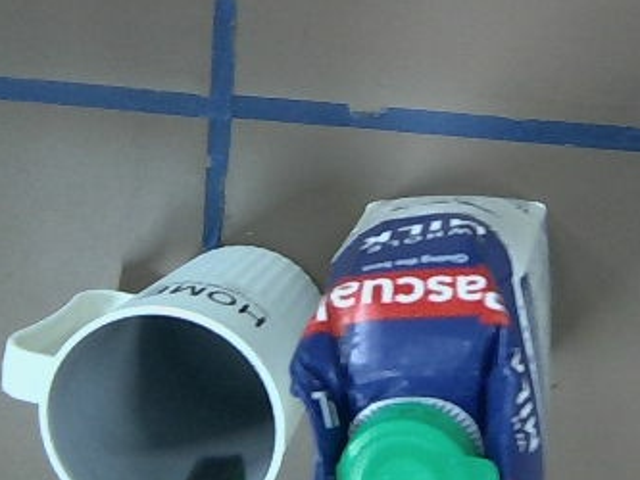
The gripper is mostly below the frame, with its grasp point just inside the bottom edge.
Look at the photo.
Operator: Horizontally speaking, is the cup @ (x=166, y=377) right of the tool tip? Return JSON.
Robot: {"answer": false}
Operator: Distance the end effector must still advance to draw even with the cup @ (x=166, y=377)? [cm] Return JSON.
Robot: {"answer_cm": 21.4}
